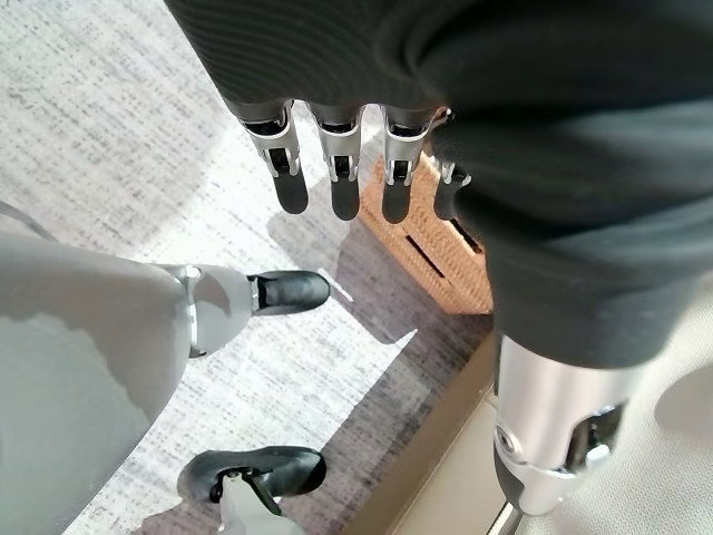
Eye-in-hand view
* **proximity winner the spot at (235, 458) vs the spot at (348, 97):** spot at (348, 97)
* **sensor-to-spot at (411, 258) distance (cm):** 57
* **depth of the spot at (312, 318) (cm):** 57
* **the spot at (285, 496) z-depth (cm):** 52
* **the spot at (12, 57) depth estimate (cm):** 48
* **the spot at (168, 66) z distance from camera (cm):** 53
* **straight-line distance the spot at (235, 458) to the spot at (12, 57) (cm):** 65
